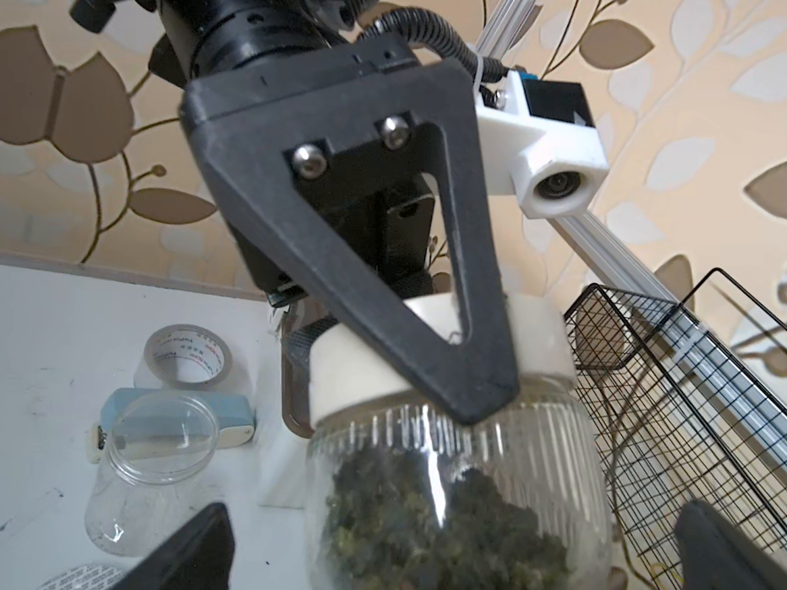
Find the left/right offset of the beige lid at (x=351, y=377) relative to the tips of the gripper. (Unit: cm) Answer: Approximately 2.4 centimetres to the left.
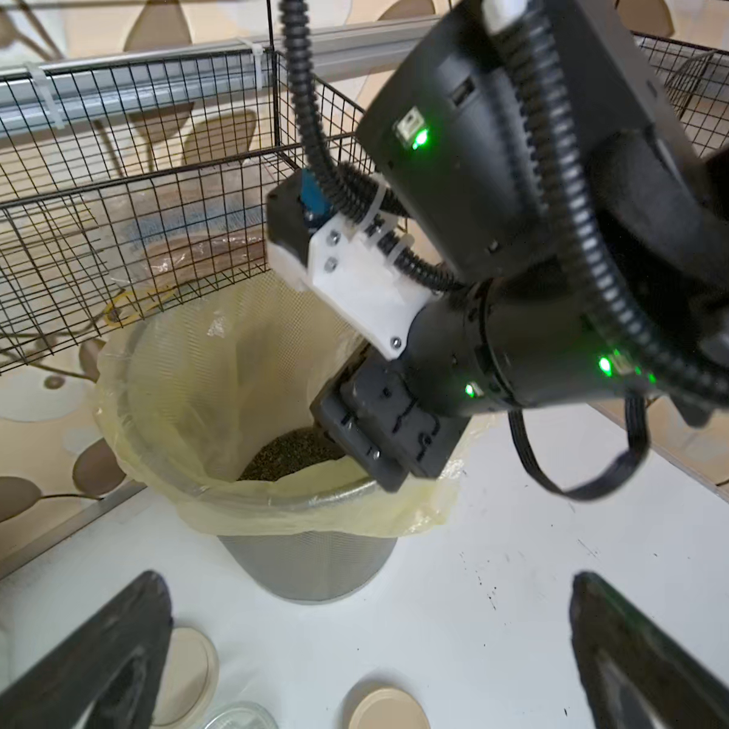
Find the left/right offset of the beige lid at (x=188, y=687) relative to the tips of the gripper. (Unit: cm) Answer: Approximately 17.6 centimetres to the left.
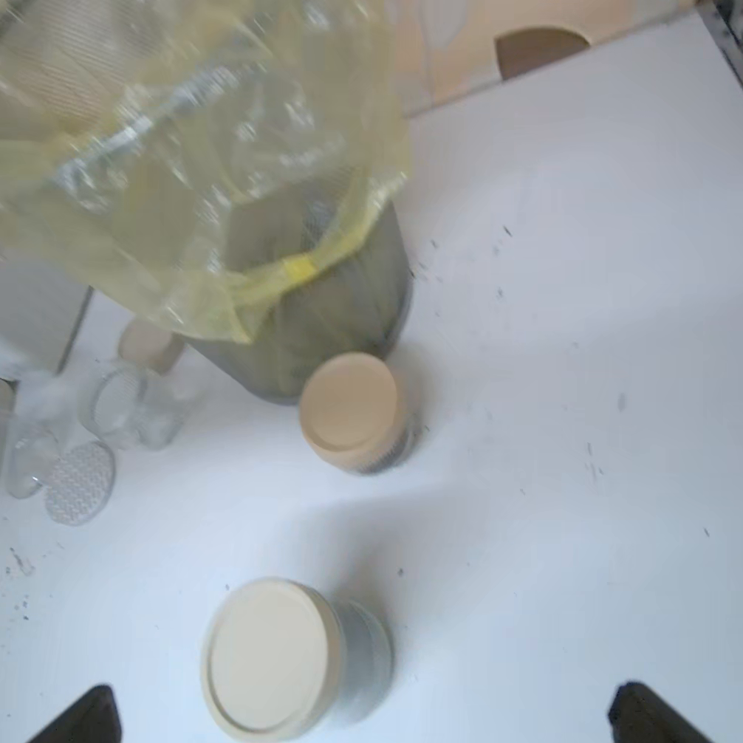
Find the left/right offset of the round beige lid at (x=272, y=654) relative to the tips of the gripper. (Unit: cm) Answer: Approximately 5.1 centimetres to the left.
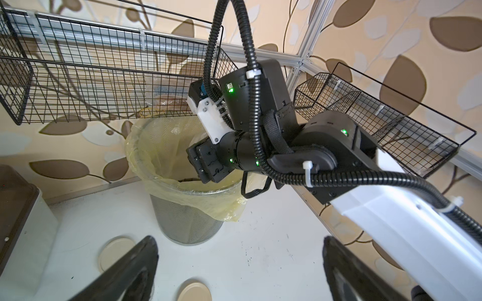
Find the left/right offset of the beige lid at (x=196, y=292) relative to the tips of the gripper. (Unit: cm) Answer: Approximately 10.6 centimetres to the left.
